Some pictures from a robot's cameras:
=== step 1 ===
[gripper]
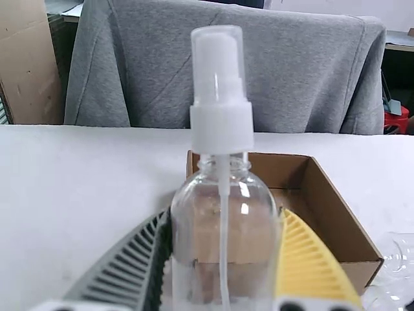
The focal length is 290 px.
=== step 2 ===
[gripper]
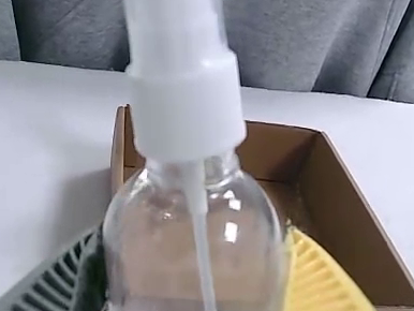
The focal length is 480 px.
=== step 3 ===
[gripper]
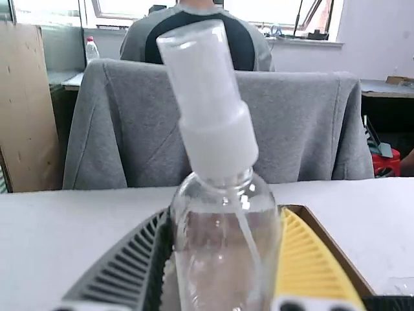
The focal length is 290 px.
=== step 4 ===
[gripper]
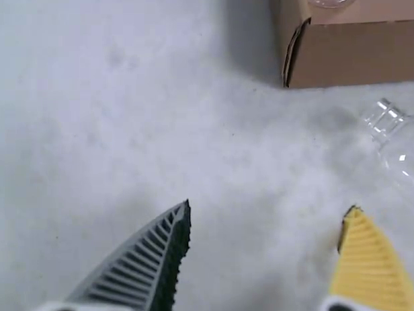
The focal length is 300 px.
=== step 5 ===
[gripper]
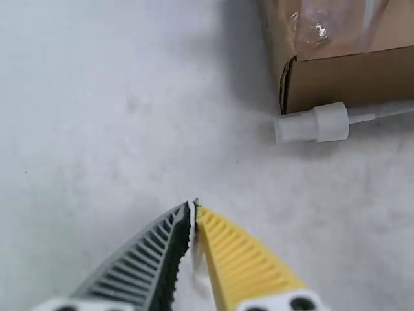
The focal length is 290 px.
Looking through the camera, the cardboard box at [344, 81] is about 0.157m away.
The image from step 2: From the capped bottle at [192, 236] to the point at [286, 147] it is 0.300m.
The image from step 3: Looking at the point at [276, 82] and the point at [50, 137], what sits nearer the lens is the point at [276, 82].
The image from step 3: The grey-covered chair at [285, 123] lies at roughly 0.499m from the camera.
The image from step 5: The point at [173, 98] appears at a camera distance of 0.209m.
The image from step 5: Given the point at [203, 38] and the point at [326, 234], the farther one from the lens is the point at [203, 38].
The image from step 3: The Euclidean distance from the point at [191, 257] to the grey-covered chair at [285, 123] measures 0.428m.
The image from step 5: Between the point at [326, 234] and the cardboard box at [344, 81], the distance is 0.082m.
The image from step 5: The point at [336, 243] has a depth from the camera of 0.152m.
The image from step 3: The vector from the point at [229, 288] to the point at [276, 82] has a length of 0.421m.
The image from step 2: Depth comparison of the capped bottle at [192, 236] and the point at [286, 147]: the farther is the point at [286, 147].
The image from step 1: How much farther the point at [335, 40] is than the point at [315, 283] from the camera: 0.374m.
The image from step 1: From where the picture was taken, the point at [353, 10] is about 1.907m away.
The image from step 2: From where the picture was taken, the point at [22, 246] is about 0.285m away.
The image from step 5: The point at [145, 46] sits 0.236m from the camera.
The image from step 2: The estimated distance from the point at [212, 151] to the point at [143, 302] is 0.036m.
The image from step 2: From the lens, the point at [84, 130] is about 0.393m away.
